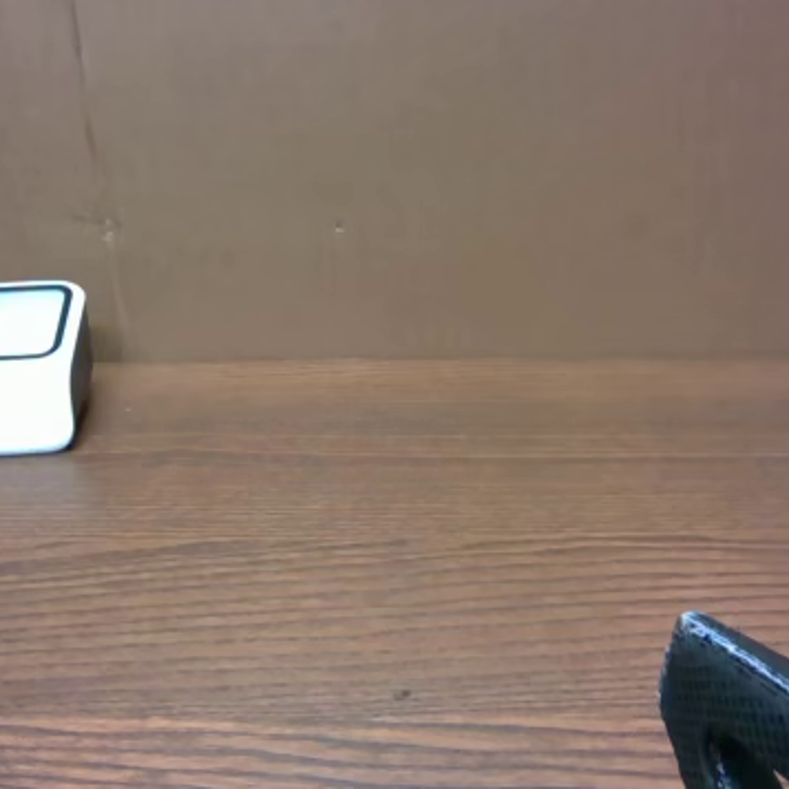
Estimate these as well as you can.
The arm's lateral step to align the jaws with the small white box at pixel (16, 367) is 0.203m to the left.
In the pointing direction, the distance still to close between the jaws and the small white box at pixel (16, 367) is 0.373m.
